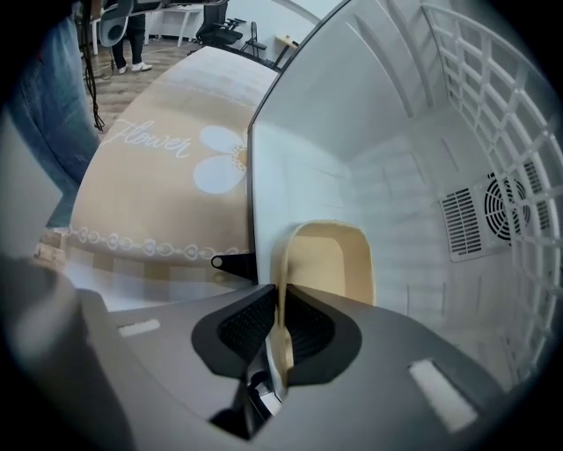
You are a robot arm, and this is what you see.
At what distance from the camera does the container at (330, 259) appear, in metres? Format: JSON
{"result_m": 0.154}
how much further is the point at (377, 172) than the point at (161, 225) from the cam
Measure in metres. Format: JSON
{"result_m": 0.085}
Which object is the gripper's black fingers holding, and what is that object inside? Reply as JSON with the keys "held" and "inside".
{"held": "cream-coloured container", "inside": "white compartment"}
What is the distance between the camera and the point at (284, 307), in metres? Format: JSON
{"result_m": 0.100}
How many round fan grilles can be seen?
There is one round fan grille.
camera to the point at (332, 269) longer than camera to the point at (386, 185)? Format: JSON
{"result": false}
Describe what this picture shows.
A gripper with black fingers holds the edge of a cream-coloured container inside a white, fridge-like compartment, beside a beige surface with a flower design.
